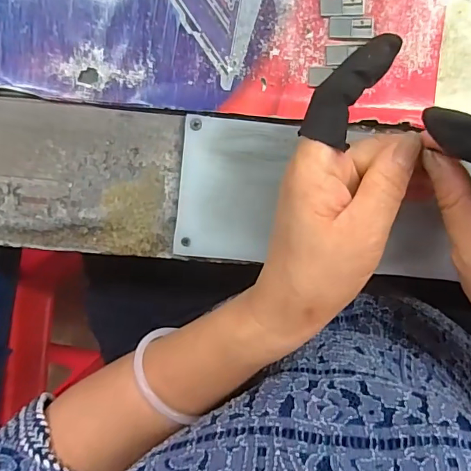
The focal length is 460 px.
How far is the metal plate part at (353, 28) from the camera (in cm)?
29.5
